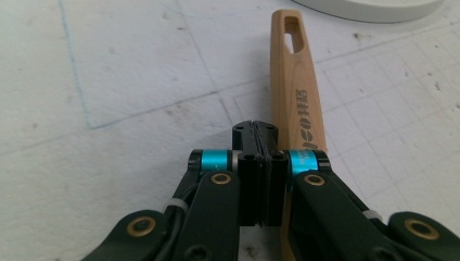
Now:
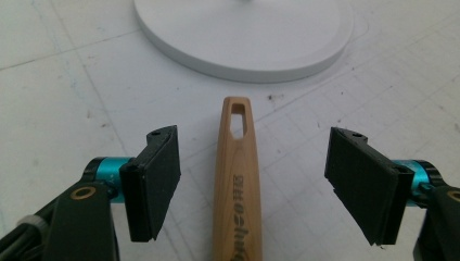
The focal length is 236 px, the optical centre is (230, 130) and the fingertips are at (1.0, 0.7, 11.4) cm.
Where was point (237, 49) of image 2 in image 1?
out of view
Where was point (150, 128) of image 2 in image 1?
[228, 41]
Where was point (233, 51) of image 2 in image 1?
out of view
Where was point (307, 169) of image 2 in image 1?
[390, 114]
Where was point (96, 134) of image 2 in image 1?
[171, 35]
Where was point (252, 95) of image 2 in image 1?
[336, 29]
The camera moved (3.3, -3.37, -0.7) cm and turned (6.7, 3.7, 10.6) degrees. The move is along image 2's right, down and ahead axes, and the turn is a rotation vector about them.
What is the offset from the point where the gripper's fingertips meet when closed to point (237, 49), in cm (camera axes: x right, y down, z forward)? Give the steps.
Match in image 1: out of view, so can't triangulate
Depth by eye ≈ 18.6 cm
Right of the camera = (x - centre x) × depth / focal length = (237 - 230) × 18.6 / 236 = 0.6 cm
Down from the camera = (y - centre y) × depth / focal length = (49 - 130) × 18.6 / 236 = -6.4 cm
From the fingertips = (right, down, depth) - fingertips = (0.6, -6.4, 18.6) - (1.0, 0.7, 11.4) = (-0.4, -7.1, 7.2) cm
Would the fingertips close on that exact spot? no
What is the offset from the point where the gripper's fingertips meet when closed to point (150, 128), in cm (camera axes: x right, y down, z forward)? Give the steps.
Match in image 1: (228, 41)
Lens distortion: small
Without the rotation = (228, 41) rotated by (-6.7, -3.7, -10.6) degrees = (200, 74)
Parallax in y = 74 - 128 = -54 px
Pixels from centre = 74 - 130 = -56 px
Depth = (focal length × move down - pixels from centre × move ahead) / parallax = (236 × (-3.37) - (-56) × (-0.7)) / (-54) = (-795.32 - 39.2) / (-54) = -834.52 / (-54) = 15.5 cm
Right of the camera = (x - centre x) × depth / focal length = (150 - 230) × 15.5 / 236 = -5.3 cm
Down from the camera = (y - centre y) × depth / focal length = (128 - 130) × 15.5 / 236 = -0.1 cm
From the fingertips = (right, down, depth) - fingertips = (-5.3, -0.1, 15.5) - (1.0, 0.7, 11.4) = (-6.3, -0.8, 4.1) cm
Would the fingertips close on that exact spot? no
